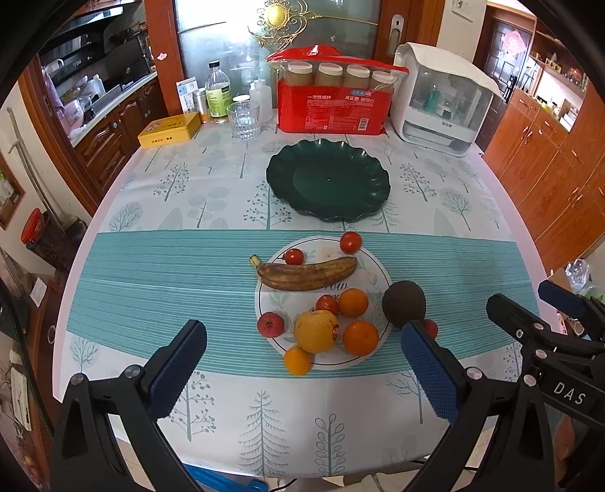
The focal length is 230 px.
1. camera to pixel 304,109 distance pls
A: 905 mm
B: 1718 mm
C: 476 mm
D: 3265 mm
C
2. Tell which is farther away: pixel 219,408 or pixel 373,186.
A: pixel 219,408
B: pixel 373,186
B
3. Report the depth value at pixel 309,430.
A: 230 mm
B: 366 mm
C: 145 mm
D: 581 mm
A
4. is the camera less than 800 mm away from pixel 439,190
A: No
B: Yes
B
